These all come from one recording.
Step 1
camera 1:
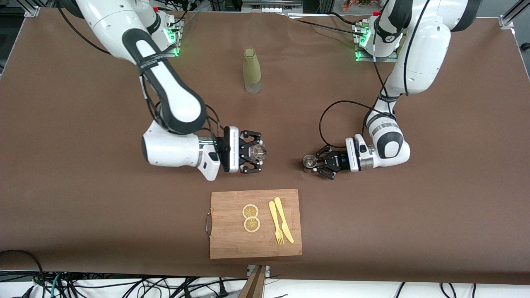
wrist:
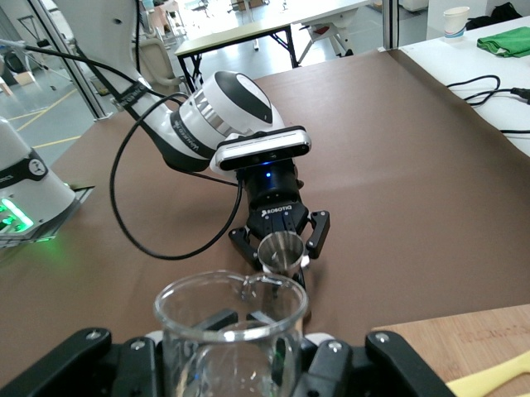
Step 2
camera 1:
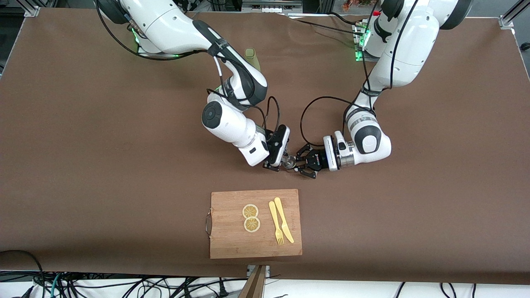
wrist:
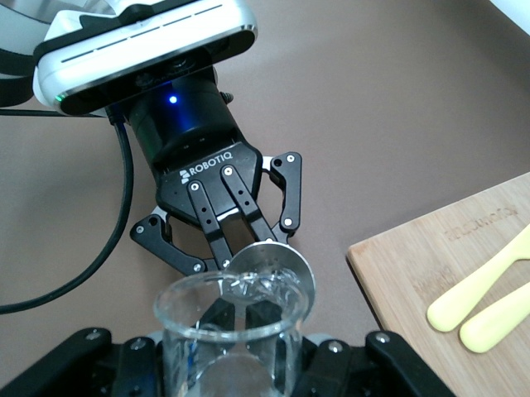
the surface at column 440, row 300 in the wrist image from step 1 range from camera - 0.379 m
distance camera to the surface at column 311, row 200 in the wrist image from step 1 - 0.582 m
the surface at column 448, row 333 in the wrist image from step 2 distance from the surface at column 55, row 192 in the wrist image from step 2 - 0.433 m
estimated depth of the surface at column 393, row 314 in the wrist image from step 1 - 0.379 m
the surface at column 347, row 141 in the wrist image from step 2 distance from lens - 0.358 m
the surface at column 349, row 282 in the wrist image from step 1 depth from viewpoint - 0.429 m
